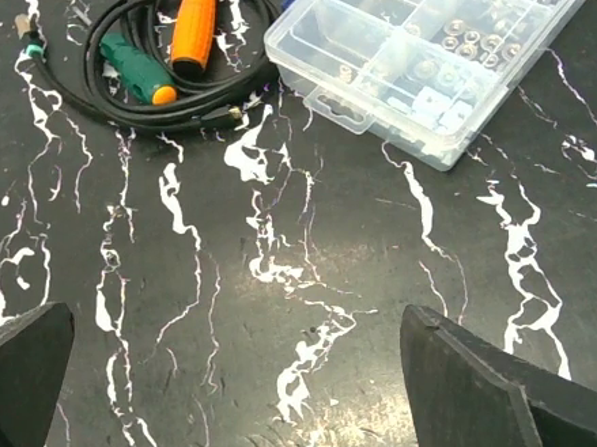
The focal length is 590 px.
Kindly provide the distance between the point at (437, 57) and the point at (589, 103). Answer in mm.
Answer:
96 mm
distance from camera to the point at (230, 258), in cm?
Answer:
34.5 cm
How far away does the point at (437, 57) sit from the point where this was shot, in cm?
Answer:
32.5 cm
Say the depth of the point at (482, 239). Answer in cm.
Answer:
32.3 cm
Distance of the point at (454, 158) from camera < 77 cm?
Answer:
yes
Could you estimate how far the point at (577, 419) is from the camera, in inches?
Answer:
2.9 in
